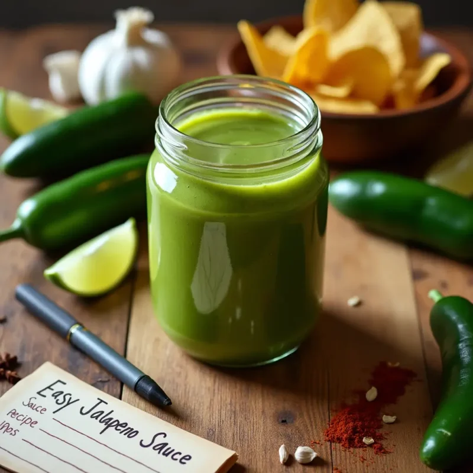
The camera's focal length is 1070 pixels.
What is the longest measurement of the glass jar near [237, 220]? About 12.3 centimeters.
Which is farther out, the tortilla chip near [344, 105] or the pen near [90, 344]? The tortilla chip.
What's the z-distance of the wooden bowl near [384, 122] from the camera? About 58.3 centimeters.
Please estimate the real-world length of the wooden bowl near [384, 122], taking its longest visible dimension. About 13.2 centimeters.
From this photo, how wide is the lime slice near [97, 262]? About 2.6 centimeters.
